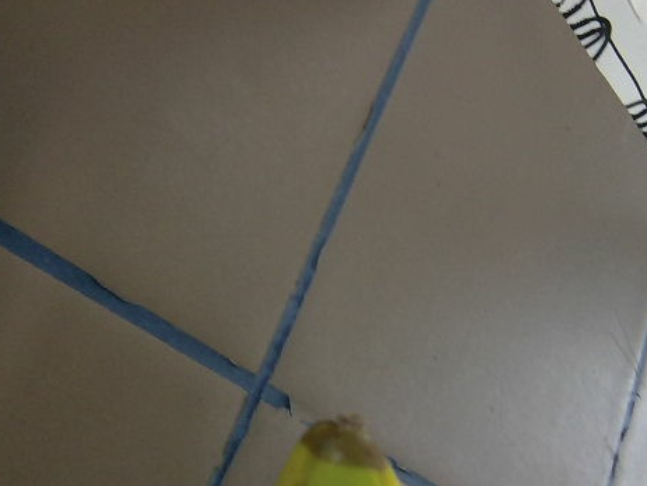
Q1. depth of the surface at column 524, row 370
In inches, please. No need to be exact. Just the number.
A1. 21

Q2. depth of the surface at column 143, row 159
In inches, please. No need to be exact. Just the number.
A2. 13

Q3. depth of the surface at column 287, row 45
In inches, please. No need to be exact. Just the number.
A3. 15

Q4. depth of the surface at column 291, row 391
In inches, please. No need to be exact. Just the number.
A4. 15

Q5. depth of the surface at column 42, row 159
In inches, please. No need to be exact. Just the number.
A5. 11

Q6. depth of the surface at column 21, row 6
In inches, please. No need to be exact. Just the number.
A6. 11

